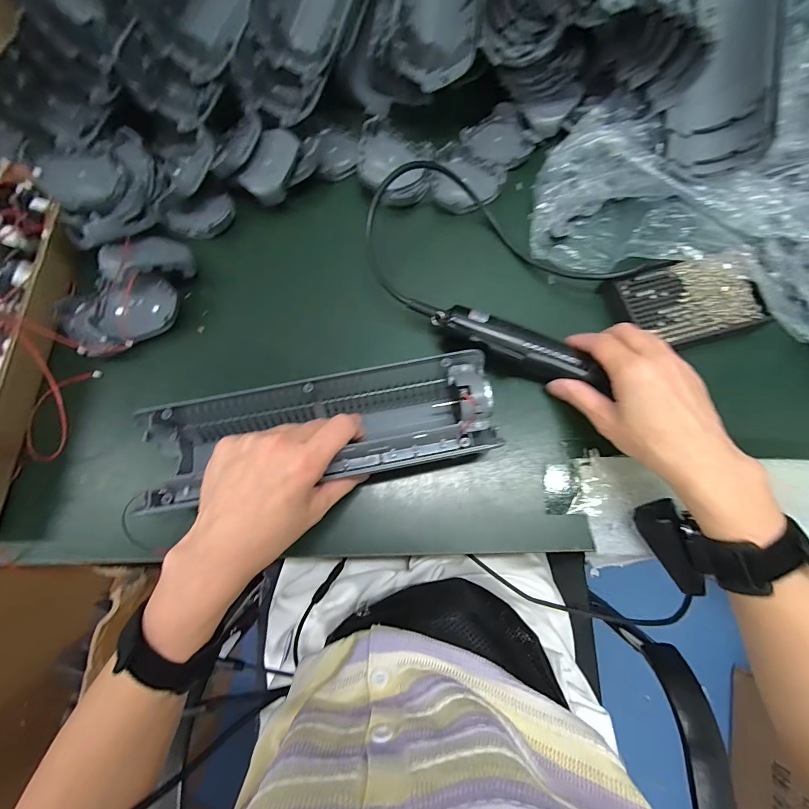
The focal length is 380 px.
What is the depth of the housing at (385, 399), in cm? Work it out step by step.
Opposite edges: (139, 507), (503, 442)
True size ≈ 31.8 cm
Size in pixels = sqrt((503 - 139)^2 + (507 - 442)^2) = 370 px
Depth = focal length * true size / size in pixels = 380 * 31.8 / 370 = 32.7 cm
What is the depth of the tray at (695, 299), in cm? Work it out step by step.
Opposite edges: (614, 320), (752, 283)
True size ≈ 14.2 cm
Size in pixels = sqrt((752 - 614)^2 + (320 - 283)^2) = 143 px
Depth = focal length * true size / size in pixels = 380 * 14.2 / 143 = 37.7 cm
